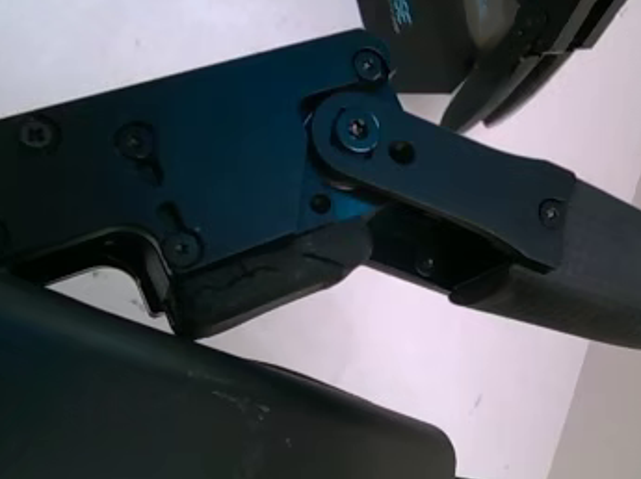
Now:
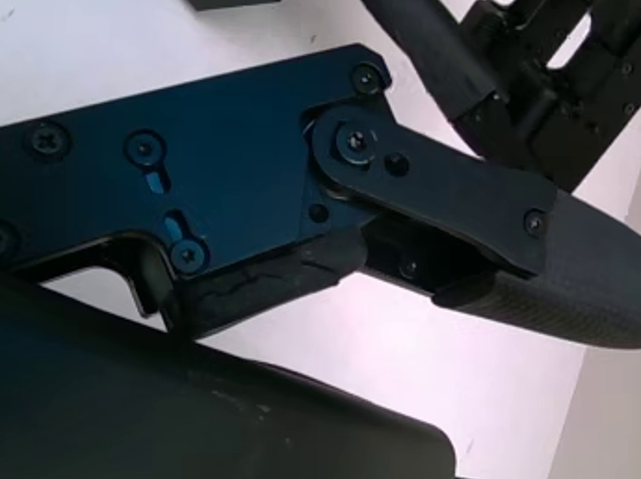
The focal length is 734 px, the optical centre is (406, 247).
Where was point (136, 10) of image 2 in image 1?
out of view
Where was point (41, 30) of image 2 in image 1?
out of view
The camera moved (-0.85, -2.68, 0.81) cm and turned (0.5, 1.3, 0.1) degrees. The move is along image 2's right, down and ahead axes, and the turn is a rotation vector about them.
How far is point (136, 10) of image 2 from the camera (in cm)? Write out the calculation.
Same point in image 1: out of view, so can't triangulate
Depth ≈ 22.0 cm
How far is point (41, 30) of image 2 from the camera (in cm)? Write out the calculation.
Same point in image 1: out of view, so can't triangulate
Depth ≈ 19.6 cm
